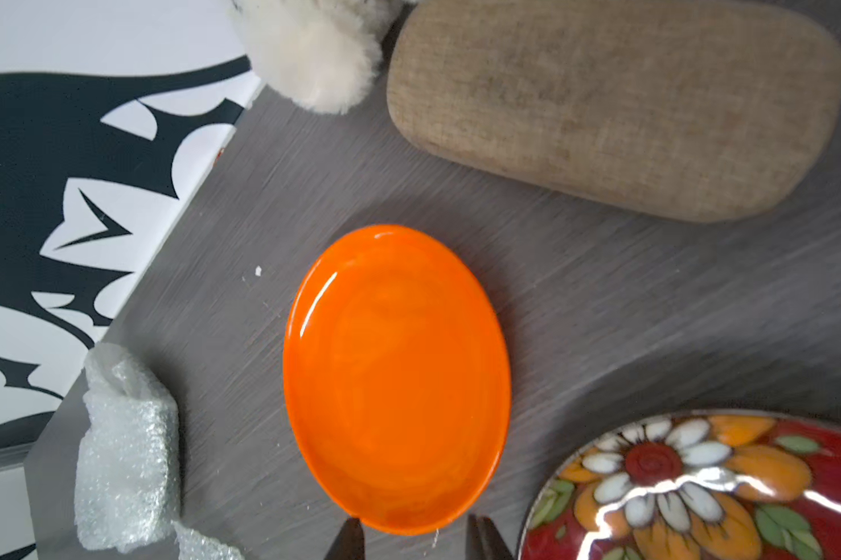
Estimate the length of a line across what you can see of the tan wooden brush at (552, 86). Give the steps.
True size ≈ 16.7 cm
Edge pixels: (391, 64), (834, 127)
Size in the image = √((834 - 391)² + (127 - 64)²) = 447 px
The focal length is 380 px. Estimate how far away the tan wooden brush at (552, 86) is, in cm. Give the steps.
Depth = focal length · true size / size in the image = 380 · 16.7 / 447 = 14.2 cm
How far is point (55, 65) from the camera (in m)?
0.265
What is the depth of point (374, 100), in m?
0.240
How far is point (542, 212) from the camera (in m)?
0.178
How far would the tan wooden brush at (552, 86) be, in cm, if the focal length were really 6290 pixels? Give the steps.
Depth = focal length · true size / size in the image = 6290 · 16.7 / 447 = 235.0 cm
